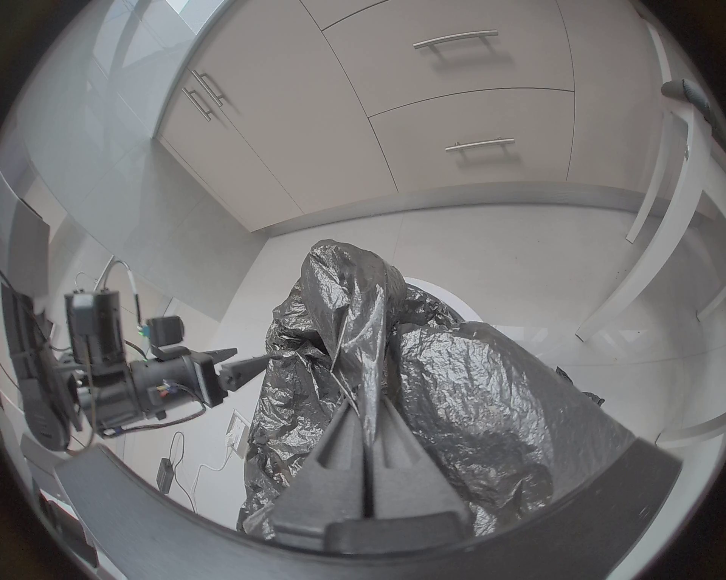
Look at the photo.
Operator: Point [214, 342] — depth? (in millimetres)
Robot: Roughly 737 mm.
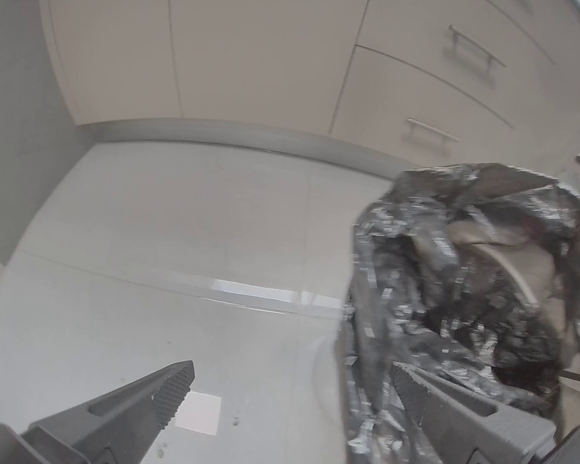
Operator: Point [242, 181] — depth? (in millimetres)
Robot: Roughly 531 mm.
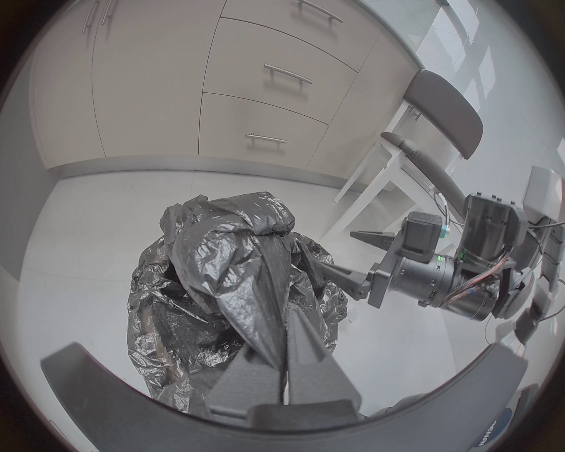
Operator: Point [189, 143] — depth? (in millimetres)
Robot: Roughly 430 mm.
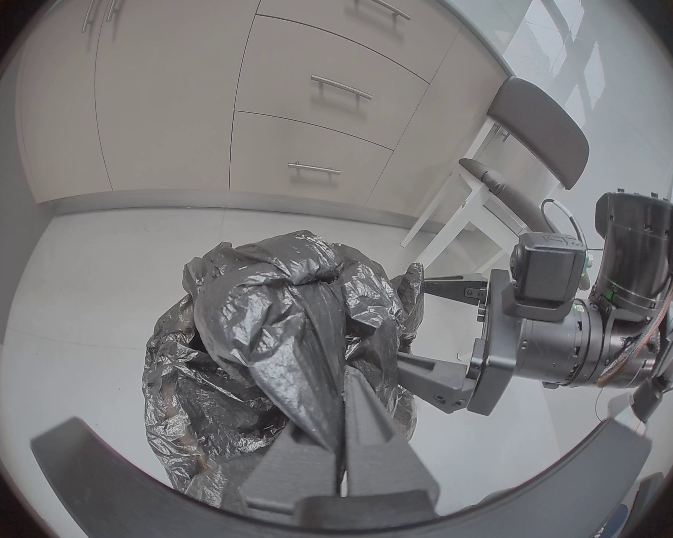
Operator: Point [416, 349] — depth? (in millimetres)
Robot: Roughly 520 mm.
